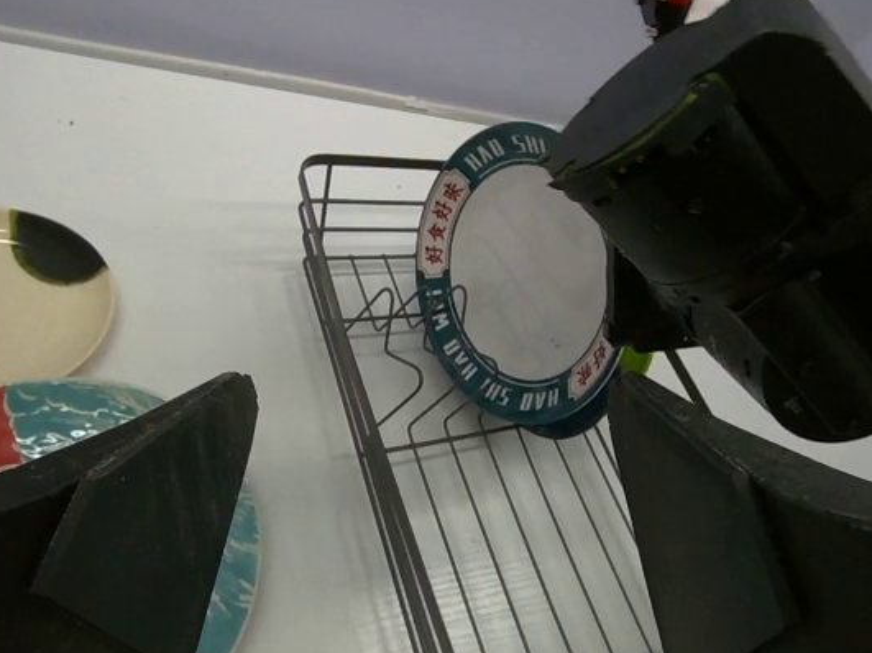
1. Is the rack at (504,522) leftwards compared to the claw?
No.
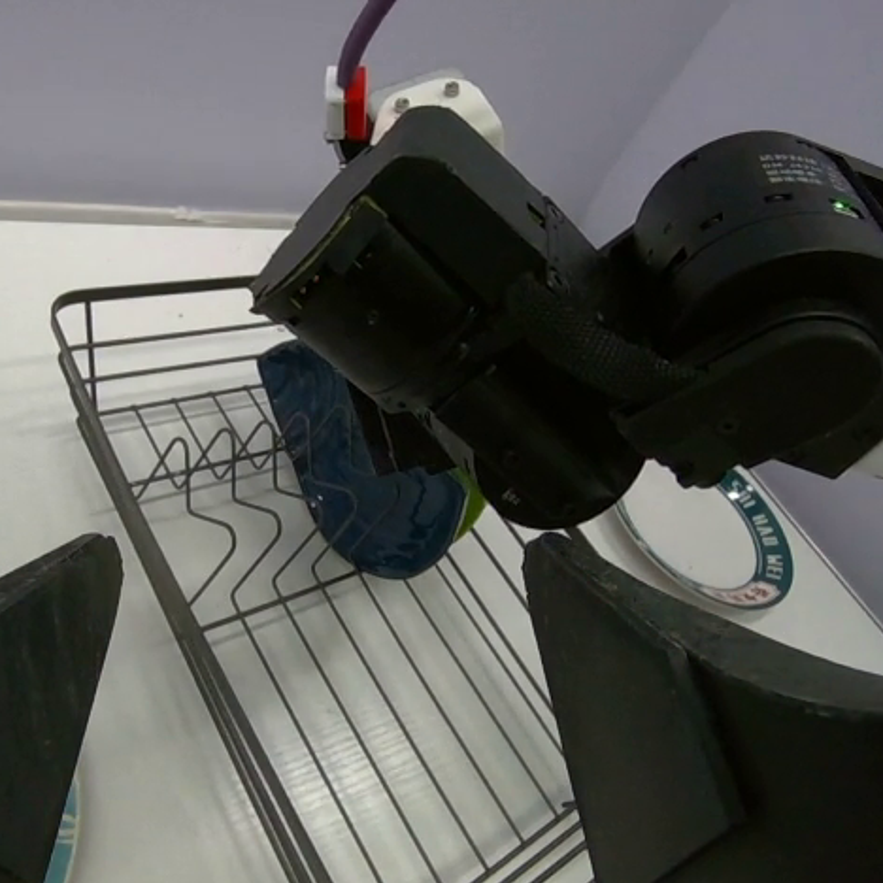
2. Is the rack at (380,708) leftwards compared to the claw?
No.
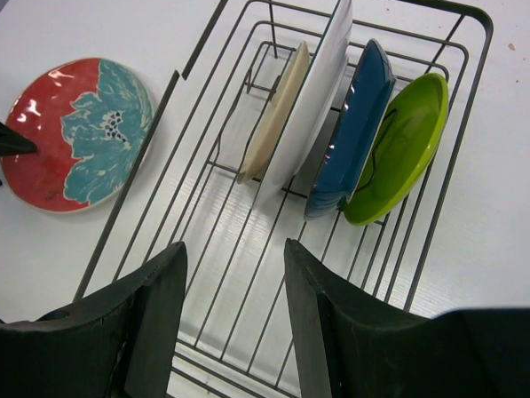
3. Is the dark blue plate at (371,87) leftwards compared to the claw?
No.
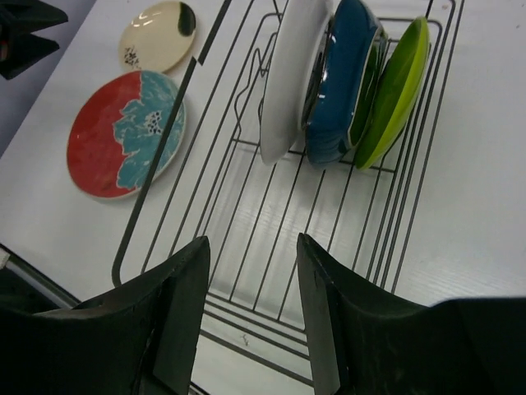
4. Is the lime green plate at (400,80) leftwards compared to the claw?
No.
